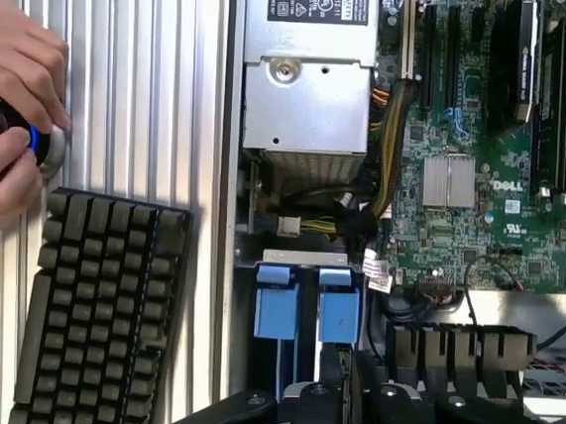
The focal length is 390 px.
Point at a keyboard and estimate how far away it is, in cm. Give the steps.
Pixel: (104, 306)
Endpoints: (25, 330), (165, 355)
Size in pixels = sqrt((165 - 25)^2 + (355 - 330)^2) = 142 px
Physical size ≈ 12.0 cm
Depth = focal length * physical size / size in pixels = 390 * 12.0 / 142 = 33.0 cm
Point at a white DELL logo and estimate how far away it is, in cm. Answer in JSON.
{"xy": [499, 185], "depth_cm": 34.3}
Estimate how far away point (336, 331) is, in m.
0.207
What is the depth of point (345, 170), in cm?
24.3
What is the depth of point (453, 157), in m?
0.337
